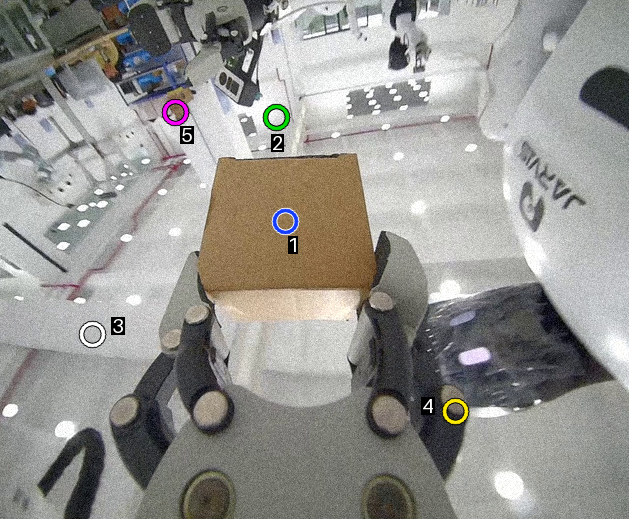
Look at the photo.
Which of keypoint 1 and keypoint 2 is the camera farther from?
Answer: Keypoint 2.
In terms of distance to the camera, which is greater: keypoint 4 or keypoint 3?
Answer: Keypoint 3.
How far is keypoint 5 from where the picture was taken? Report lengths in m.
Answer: 4.23 m.
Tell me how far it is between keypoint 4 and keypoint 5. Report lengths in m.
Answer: 5.44 m.
